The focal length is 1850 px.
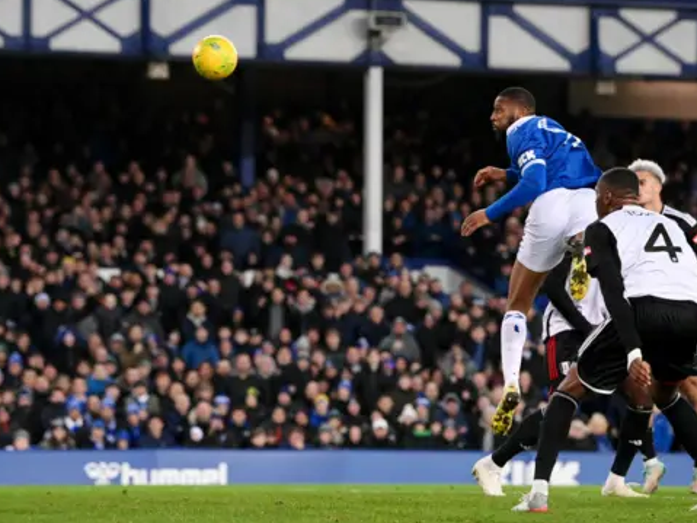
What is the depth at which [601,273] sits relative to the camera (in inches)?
405

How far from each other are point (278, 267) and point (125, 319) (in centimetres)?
316

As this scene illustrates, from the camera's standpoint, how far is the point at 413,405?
76.0 feet

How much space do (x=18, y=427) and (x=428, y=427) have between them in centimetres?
506

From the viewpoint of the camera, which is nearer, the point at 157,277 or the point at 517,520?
the point at 517,520

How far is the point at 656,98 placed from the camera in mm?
35248

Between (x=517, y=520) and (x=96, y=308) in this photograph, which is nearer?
(x=517, y=520)

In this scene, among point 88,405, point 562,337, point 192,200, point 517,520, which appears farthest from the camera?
point 192,200

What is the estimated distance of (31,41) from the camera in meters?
27.6

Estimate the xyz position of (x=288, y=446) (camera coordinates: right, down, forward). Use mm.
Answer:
(-718, 2224, 22320)

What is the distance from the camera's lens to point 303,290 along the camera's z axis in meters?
25.0

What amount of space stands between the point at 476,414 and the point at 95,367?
4.83 m

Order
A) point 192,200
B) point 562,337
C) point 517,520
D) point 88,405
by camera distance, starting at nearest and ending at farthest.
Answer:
point 517,520 < point 562,337 < point 88,405 < point 192,200

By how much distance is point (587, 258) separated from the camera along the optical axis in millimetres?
10402

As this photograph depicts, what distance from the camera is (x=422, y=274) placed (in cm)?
2678

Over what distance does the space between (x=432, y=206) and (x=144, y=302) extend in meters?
7.20

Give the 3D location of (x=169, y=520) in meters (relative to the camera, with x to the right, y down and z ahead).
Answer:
(-1.00, 1.45, 10.36)

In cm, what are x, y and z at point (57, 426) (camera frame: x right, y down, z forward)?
(-341, 193, 2169)

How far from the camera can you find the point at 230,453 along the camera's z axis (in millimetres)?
21824

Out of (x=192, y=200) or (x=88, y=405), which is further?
(x=192, y=200)

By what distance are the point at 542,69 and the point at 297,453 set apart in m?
9.94

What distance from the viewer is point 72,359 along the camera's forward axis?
22.8m

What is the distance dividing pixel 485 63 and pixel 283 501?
17929 mm
